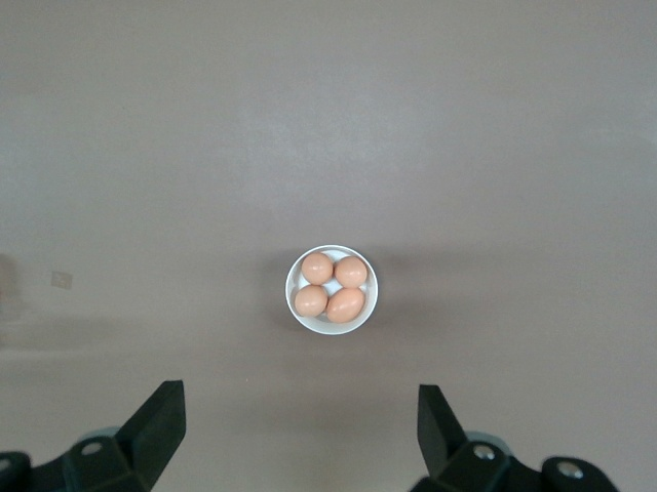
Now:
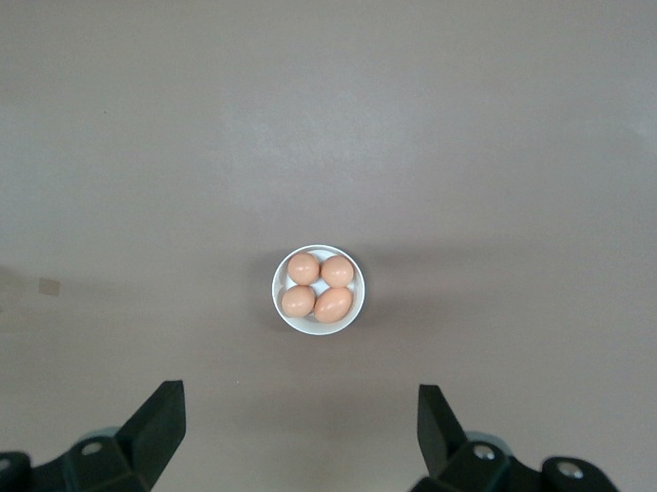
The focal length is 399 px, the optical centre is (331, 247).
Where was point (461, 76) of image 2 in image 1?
[478, 82]
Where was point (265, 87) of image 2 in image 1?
[284, 87]
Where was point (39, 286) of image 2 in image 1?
[52, 279]
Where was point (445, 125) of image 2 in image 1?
[461, 130]
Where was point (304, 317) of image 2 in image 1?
[316, 316]
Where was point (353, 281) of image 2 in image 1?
[366, 282]
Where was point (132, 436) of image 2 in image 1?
on the gripper
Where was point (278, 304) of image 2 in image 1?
[291, 303]
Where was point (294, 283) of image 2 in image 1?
[307, 282]
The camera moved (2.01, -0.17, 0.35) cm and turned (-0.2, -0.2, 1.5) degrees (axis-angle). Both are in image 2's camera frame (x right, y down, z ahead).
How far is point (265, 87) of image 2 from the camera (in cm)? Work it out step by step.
In image 1: (284, 87)
Lens distortion: small
Without the rotation = (284, 87) rotated by (0.2, 0.2, -1.5) degrees = (281, 87)
Disparity in x = 281 - 265 = 16 px
Pixels from centre = 281 - 331 = -50 px
Depth = (focal length * move right - pixels from centre * move ahead) / disparity = (399 * 2.01 - (-50) * 0.35) / 16 = (801.99 - (-17.5)) / 16 = 819.49 / 16 = 51.2 cm
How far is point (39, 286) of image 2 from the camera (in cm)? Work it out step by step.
In image 1: (52, 279)
Lens distortion: small
Without the rotation = (52, 279) rotated by (0.2, 0.2, -1.5) degrees = (55, 285)
Disparity in x = 55 - 39 = 16 px
Pixels from centre = 55 - 331 = -276 px
Depth = (focal length * move right - pixels from centre * move ahead) / disparity = (399 * 2.01 - (-276) * 0.35) / 16 = (801.99 - (-96.6)) / 16 = 898.59 / 16 = 56.2 cm
